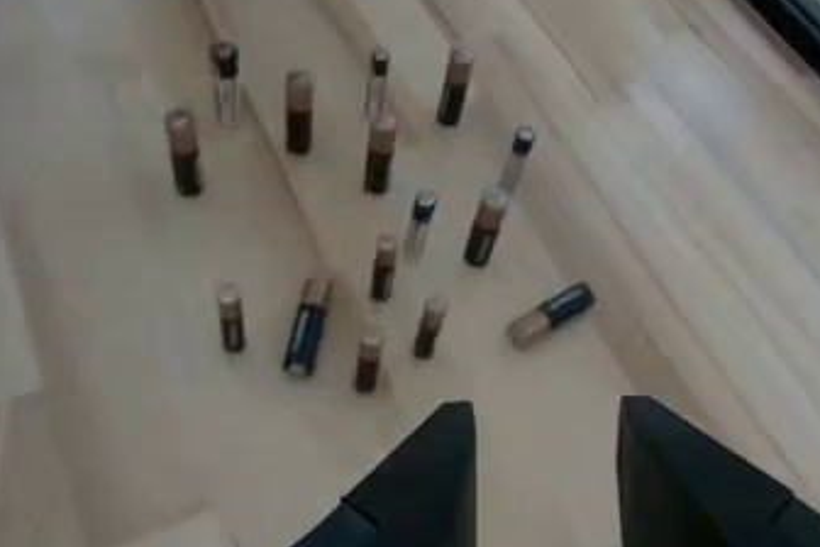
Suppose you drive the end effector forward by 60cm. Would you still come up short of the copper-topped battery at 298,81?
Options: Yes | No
No
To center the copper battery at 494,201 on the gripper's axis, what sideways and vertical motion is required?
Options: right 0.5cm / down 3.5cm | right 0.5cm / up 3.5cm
right 0.5cm / down 3.5cm
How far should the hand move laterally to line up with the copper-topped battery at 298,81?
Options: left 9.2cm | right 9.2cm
left 9.2cm
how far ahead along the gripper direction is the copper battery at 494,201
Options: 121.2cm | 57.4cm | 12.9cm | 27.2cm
27.2cm
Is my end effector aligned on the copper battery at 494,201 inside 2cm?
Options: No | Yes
No
